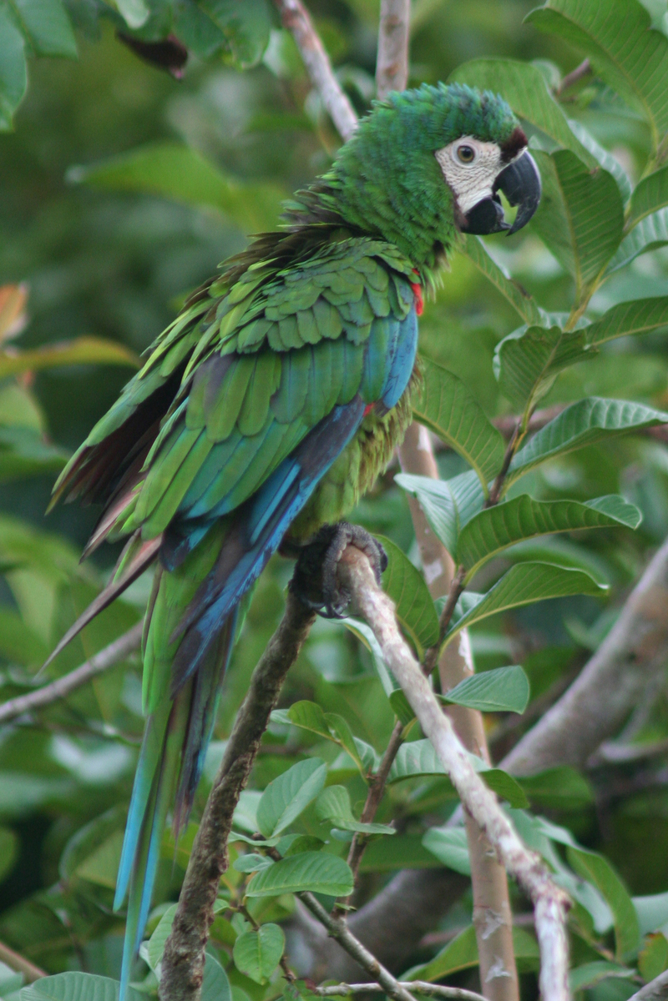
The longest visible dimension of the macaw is 45.0 cm.
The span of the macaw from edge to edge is 12.0 cm.
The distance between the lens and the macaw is 67.0 cm.
